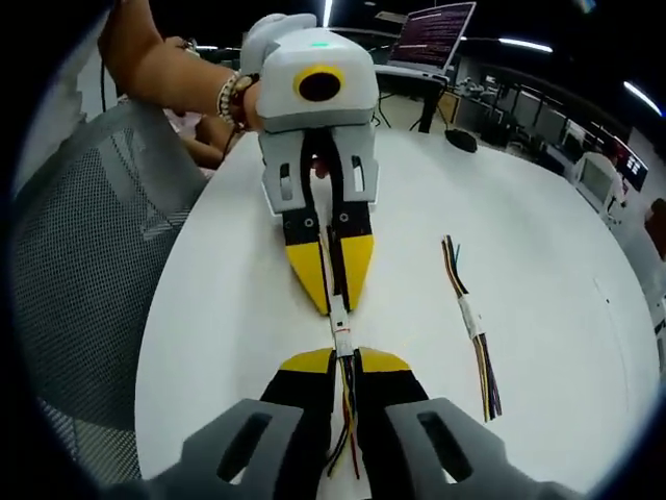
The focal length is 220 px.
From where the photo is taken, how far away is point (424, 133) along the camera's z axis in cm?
44.6

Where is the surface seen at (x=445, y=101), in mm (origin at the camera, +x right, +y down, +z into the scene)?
(2184, -3141, 3353)

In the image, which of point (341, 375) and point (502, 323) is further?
point (502, 323)

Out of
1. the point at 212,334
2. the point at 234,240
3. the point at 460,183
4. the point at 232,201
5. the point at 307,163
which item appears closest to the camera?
the point at 212,334

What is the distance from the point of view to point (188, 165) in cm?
22.9

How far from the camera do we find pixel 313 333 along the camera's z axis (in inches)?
5.30

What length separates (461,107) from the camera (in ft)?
10.65

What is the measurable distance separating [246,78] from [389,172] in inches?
8.49

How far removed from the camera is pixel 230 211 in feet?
0.69

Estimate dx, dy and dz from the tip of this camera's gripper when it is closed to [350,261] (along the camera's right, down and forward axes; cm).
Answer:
(-0.5, -5.0, 0.8)

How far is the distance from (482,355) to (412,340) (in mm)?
56

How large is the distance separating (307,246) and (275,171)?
56 mm

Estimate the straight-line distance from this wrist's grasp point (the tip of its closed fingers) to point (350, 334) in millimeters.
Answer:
8

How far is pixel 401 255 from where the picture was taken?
0.18 meters

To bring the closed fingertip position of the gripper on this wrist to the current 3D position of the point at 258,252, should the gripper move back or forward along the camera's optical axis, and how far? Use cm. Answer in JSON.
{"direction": "forward", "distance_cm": 5.0}

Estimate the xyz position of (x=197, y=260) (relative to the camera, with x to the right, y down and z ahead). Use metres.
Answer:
(-0.128, 0.007, 0.167)

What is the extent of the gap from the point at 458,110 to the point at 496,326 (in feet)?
16.12

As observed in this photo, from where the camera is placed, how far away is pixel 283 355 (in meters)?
0.12

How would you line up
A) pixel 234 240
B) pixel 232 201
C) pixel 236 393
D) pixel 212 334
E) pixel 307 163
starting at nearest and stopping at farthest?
pixel 236 393, pixel 212 334, pixel 307 163, pixel 234 240, pixel 232 201

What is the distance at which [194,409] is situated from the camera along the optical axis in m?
0.09

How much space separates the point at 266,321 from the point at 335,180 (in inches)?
4.31

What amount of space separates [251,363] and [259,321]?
30 mm

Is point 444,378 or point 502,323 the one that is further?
point 502,323

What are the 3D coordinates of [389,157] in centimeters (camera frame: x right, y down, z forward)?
(7.8, -15.1, 31.7)

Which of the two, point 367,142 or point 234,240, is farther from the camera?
point 234,240

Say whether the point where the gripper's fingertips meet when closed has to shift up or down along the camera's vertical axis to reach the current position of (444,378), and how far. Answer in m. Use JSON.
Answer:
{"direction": "down", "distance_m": 0.026}

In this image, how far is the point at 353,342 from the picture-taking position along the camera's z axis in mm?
132
